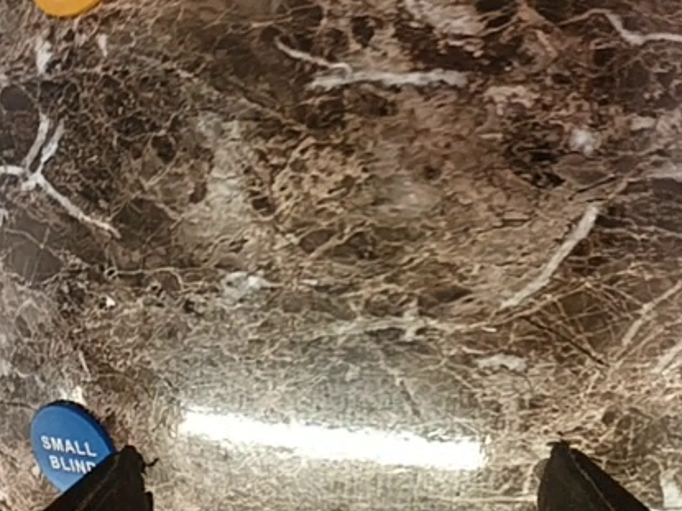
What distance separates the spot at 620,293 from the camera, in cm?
15.9
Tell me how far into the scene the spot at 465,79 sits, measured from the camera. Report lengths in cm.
15.9
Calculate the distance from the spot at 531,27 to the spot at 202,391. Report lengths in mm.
165
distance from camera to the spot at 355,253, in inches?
6.9
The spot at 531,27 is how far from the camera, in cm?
15.1
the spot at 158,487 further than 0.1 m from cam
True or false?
true
